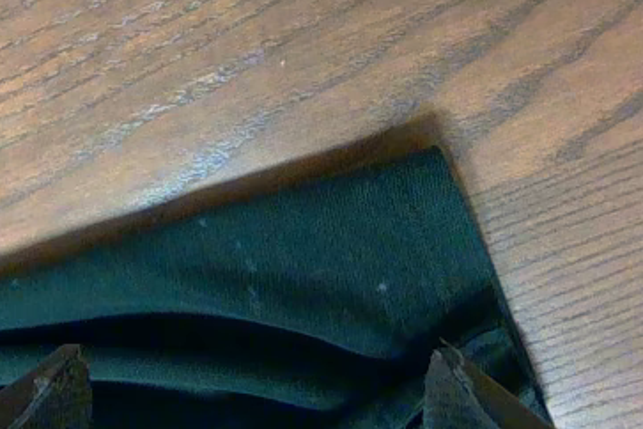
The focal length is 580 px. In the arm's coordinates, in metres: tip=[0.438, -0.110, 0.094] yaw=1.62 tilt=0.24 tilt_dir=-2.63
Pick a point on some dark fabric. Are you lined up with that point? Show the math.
Dark fabric: pixel (257, 318)
Going straight down, the gripper lands at: (292, 222)
Error right in the image ~ -0.012 m
Error up in the image ~ -0.035 m
Image right, in the arm's axes = (cos(yaw), sin(yaw)) = (cos(1.62), sin(1.62)) = (-0.049, 0.999)
Image up, in the arm's axes = (-sin(yaw), cos(yaw)) = (-0.999, -0.049)
Move = error right * image right + error up * image up = -0.012 * (-0.049, 0.999) + (-0.035) * (-0.999, -0.049) = (0.036, -0.010) m
New position = tip + move = (0.438, -0.110) + (0.036, -0.010) = (0.474, -0.120) m
Distance to move = sqrt(0.036**2 + (-0.010)**2) = 0.037 m
Lined up (within 0.02 m)? 0.037 >= 0.02, so no
